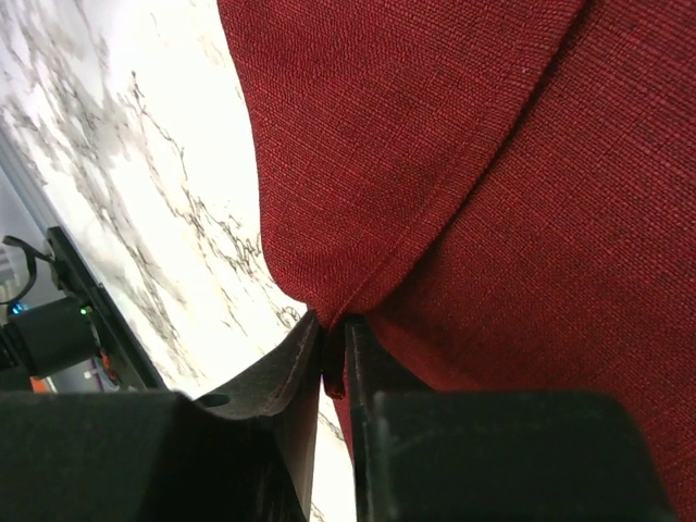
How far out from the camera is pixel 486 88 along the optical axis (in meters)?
0.109

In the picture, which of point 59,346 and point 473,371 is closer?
point 473,371

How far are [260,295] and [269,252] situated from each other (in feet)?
0.163

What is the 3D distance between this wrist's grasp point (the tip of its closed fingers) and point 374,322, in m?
0.016

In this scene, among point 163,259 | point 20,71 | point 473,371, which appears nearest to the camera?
point 473,371

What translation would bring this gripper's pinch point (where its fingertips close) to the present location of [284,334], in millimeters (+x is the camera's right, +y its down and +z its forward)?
(-26, 15, 59)

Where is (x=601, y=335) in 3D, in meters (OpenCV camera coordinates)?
(0.067, 0.019, 0.112)

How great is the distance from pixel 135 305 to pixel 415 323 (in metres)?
0.271

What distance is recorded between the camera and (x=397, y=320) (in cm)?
15.2

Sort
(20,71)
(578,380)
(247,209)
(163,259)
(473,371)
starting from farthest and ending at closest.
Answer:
(20,71)
(163,259)
(247,209)
(473,371)
(578,380)

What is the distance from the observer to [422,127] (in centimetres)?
12.1

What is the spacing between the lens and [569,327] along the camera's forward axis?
4.61 inches

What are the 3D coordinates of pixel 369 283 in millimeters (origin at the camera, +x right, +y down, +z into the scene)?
(6, 7, 147)

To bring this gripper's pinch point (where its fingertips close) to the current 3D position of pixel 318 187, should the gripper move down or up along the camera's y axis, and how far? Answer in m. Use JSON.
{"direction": "up", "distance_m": 0.046}

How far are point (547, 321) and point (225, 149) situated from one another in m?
0.149

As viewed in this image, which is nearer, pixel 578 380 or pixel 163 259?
pixel 578 380

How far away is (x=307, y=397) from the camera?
0.103 metres

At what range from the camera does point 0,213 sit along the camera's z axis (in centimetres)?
56.8

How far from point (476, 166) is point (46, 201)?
44.8 centimetres

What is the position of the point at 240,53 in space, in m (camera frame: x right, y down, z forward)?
(-0.040, -0.075, 0.152)

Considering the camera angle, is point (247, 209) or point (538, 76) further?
point (247, 209)

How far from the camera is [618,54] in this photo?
9.1 centimetres

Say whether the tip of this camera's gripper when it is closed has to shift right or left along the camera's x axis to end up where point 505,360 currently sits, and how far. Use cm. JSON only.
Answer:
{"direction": "right", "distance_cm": 5.4}

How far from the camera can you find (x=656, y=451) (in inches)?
4.44

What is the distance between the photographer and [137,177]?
0.261 m

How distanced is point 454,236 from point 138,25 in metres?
0.190

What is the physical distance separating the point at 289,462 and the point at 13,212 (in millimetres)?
606
